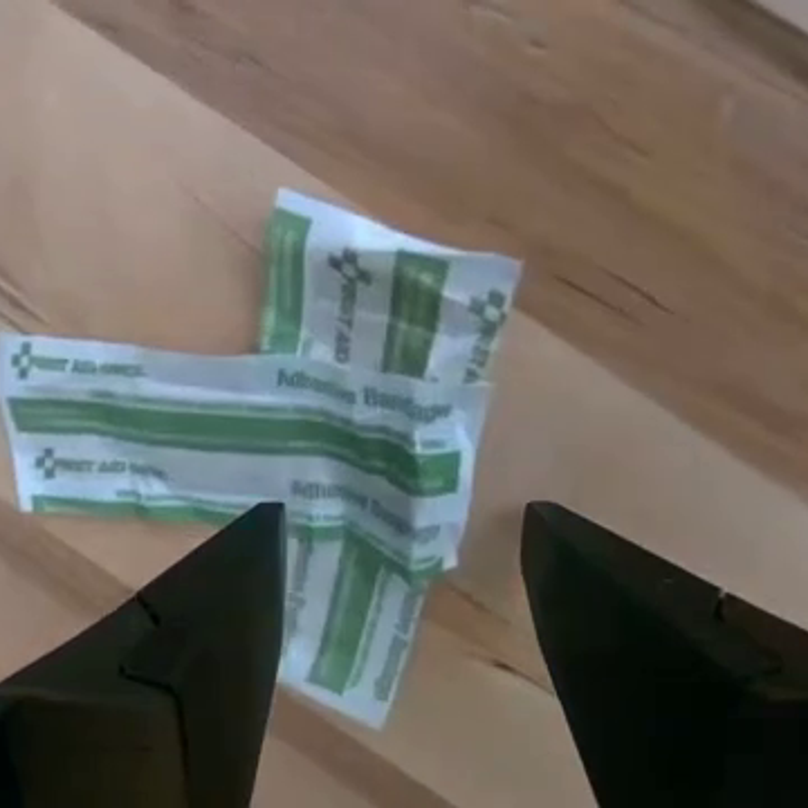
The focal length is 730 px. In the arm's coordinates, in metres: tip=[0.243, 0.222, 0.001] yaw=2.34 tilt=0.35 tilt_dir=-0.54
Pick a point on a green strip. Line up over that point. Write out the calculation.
Green strip: at (418, 270)
Going straight down, the gripper lands at: (422, 511)
Error right in the image: about -0.003 m
Error up in the image: about 0.037 m
Image right, in the arm's axes = (cos(yaw), sin(yaw)) = (cos(2.34), sin(2.34)) = (-0.696, 0.718)
Image up, in the arm's axes = (-sin(yaw), cos(yaw)) = (-0.718, -0.696)
Move = error right * image right + error up * image up = -0.003 * (-0.696, 0.718) + 0.037 * (-0.718, -0.696) = (-0.024, -0.028) m
Goal = tip + move = (0.243, 0.222) + (-0.024, -0.028) = (0.219, 0.194) m
Distance to move = sqrt((-0.024)^2 + (-0.028)^2) = 0.037 m
Lined up before moving (within 0.02 m)? 0.037 >= 0.02, so no
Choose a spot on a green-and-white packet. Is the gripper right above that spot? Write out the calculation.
Green-and-white packet: at (389, 304)
Going straight down, the gripper lands at: (422, 511)
Error right in the image: about -0.007 m
Error up in the image: about 0.032 m
Image right, in the arm's axes = (cos(yaw), sin(yaw)) = (cos(2.34), sin(2.34)) = (-0.696, 0.718)
Image up, in the arm's axes = (-sin(yaw), cos(yaw)) = (-0.718, -0.696)
Move = error right * image right + error up * image up = -0.007 * (-0.696, 0.718) + 0.032 * (-0.718, -0.696) = (-0.018, -0.027) m
Goal = tip + move = (0.243, 0.222) + (-0.018, -0.027) = (0.225, 0.195) m
Distance to move = sqrt((-0.018)^2 + (-0.027)^2) = 0.032 m
Lined up (within 0.02 m)? 0.032 >= 0.02, so no
